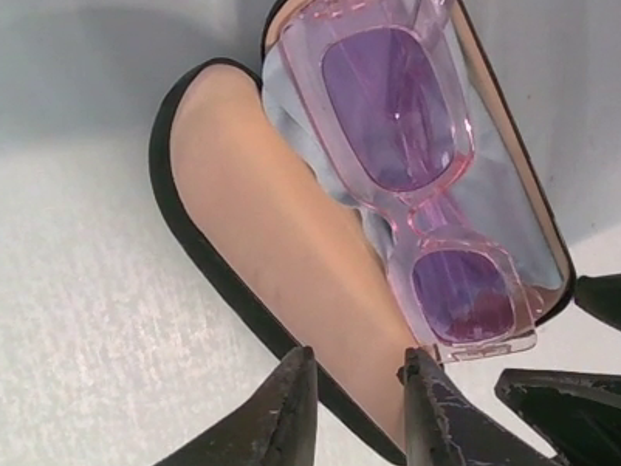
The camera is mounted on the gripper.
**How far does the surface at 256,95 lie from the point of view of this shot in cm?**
20.6 cm

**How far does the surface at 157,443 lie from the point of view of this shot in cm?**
23.0 cm

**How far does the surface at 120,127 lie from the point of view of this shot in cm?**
19.6 cm

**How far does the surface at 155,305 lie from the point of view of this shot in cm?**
21.6 cm

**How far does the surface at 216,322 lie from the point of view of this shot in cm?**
22.8 cm

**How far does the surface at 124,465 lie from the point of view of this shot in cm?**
22.6 cm

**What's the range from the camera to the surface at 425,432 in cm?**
9.4 cm

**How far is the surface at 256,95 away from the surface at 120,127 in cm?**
4.1 cm

